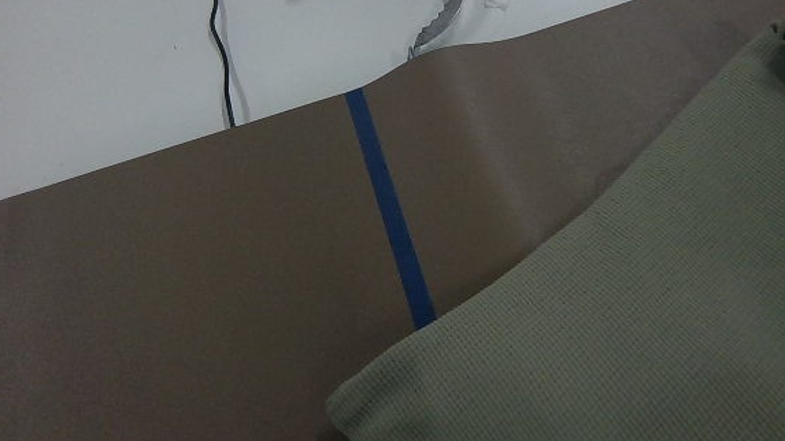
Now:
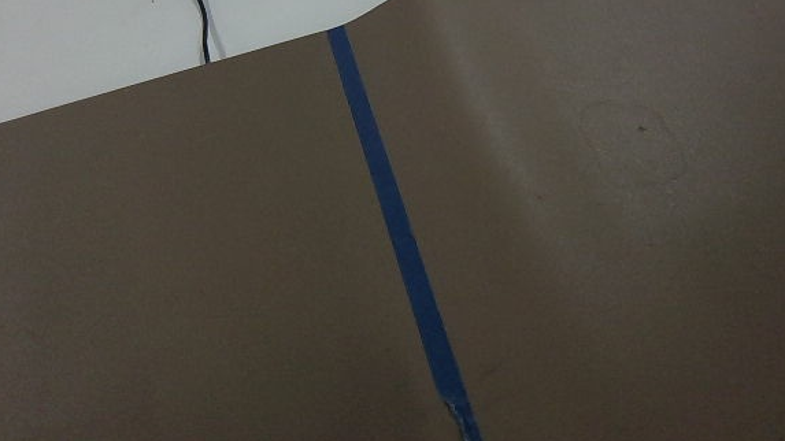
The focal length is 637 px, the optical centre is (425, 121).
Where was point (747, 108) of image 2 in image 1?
[761, 175]
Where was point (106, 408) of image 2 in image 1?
out of view
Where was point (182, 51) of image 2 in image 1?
[205, 99]
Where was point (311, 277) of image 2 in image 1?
[334, 351]
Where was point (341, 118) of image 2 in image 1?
[360, 185]
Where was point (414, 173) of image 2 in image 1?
[432, 243]
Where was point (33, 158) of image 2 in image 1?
[65, 226]
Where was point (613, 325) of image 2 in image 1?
[628, 403]
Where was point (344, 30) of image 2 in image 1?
[362, 94]
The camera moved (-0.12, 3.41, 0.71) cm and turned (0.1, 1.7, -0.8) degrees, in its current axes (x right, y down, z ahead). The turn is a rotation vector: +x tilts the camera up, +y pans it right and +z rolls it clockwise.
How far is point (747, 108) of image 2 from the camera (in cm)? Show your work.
Match in image 1: (761, 175)
Lens distortion: small
Without the rotation = (761, 175) rotated by (-0.1, -1.7, 0.8) degrees = (736, 180)
Disparity in y = 180 - 108 = 72 px
Pixels from centre = 180 - 121 = 59 px
Depth = (focal length * move down - pixels from centre * move ahead) / disparity = (637 * 3.41 - 59 * 0.71) / 72 = (2172.17 - 41.89) / 72 = 2130.28 / 72 = 29.6 cm
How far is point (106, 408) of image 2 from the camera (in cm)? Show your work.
Match in image 1: out of view, so can't triangulate
Estimated depth ~ 24.8 cm
